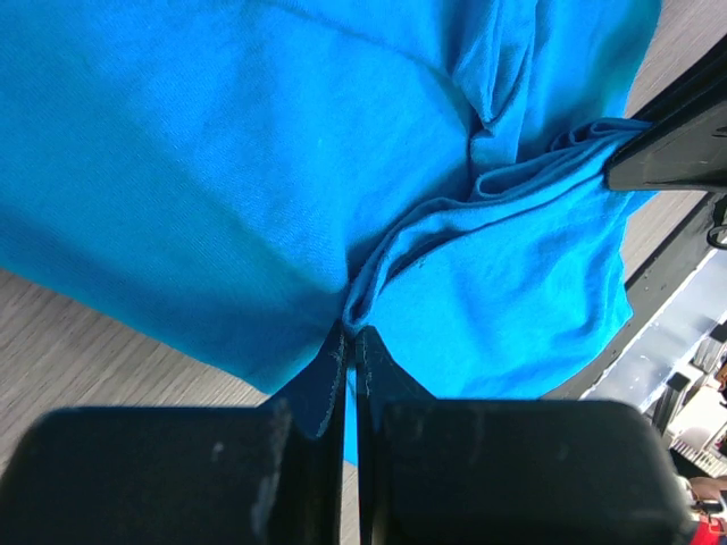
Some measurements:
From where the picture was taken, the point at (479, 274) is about 0.172 metres away.
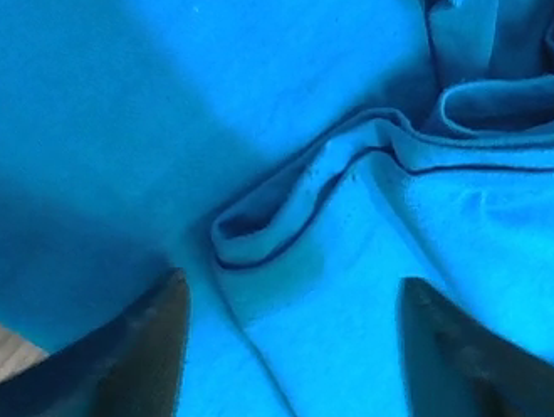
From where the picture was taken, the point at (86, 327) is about 0.144 metres away.
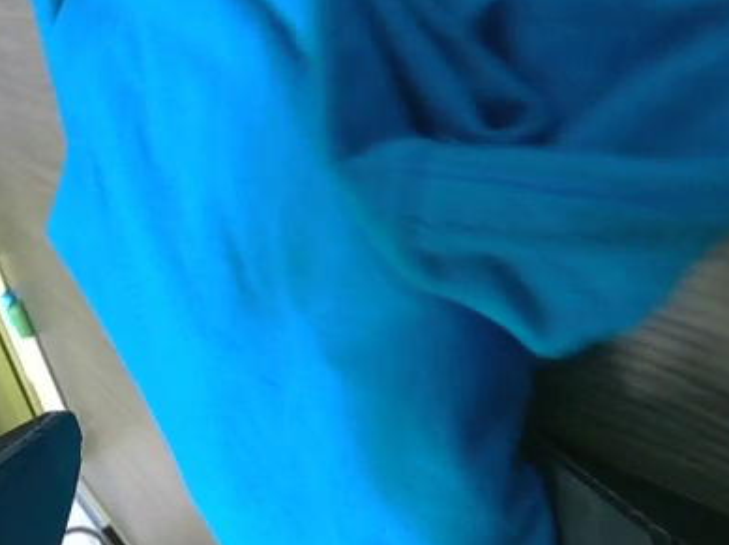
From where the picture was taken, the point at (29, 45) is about 0.299 metres away.
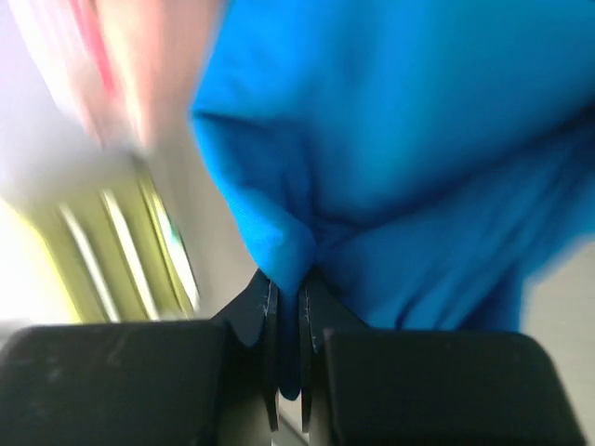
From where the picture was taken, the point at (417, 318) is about 0.168 metres away.
